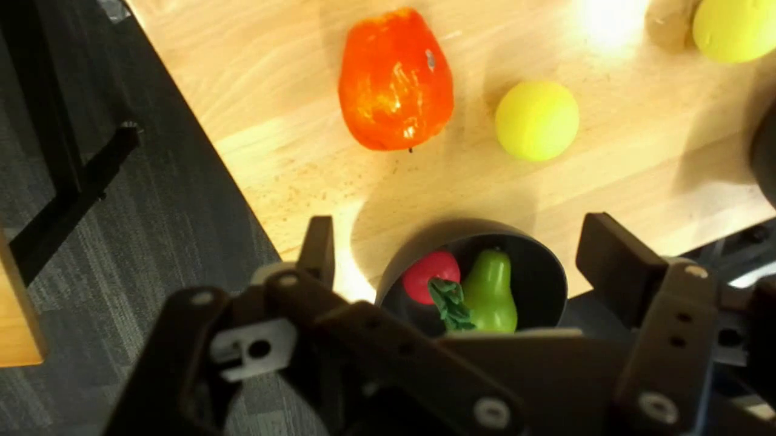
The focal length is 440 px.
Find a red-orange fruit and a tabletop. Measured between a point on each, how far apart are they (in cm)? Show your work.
Red-orange fruit: at (397, 85), depth ≈ 27.1 cm
Tabletop: at (272, 109), depth ≈ 31.7 cm
Gap across the image ≈ 8.8 cm
Depth gap = 31.7 - 27.1 = 4.6 cm
Total distance = √(gap across the image² + depth gap²) = √(8.8² + 4.6²) = 9.9 cm
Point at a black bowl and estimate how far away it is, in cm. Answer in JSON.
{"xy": [540, 284], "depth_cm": 39.9}
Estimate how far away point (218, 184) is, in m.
1.092
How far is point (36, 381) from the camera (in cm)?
127.6
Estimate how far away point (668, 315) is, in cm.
8.9
